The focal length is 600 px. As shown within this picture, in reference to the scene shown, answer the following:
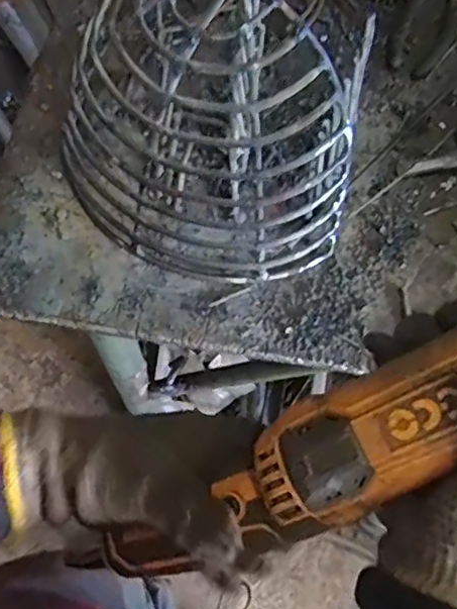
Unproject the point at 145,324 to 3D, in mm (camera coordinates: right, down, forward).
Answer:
(-62, 15, 445)

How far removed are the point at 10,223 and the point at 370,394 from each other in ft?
1.06

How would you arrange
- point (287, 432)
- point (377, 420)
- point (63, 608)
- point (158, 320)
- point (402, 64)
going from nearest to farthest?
point (377, 420) → point (287, 432) → point (63, 608) → point (158, 320) → point (402, 64)

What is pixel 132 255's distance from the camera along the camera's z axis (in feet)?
1.53

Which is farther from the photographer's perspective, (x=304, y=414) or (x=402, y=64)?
(x=402, y=64)

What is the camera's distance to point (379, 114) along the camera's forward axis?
0.54 meters

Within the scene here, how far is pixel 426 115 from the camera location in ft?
1.77

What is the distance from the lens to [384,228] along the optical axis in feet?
1.61

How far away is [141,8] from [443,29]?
33.2 centimetres

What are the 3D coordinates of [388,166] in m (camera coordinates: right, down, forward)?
(0.138, -0.119, 0.516)

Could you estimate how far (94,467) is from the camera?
0.32 meters

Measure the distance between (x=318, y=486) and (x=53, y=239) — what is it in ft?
0.95

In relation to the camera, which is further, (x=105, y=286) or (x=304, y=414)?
(x=105, y=286)

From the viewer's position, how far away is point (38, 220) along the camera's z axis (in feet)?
1.57

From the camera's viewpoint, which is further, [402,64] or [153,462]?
[402,64]

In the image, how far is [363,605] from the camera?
30.2cm

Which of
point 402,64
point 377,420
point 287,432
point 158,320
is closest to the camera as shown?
point 377,420

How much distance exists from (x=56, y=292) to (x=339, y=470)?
262 millimetres

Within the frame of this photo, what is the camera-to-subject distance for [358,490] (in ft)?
0.97

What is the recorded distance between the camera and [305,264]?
0.47 metres

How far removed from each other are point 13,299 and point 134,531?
0.642 ft

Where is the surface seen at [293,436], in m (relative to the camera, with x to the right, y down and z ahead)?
(0.034, 0.069, 0.313)

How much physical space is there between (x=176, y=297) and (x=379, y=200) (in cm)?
19.1
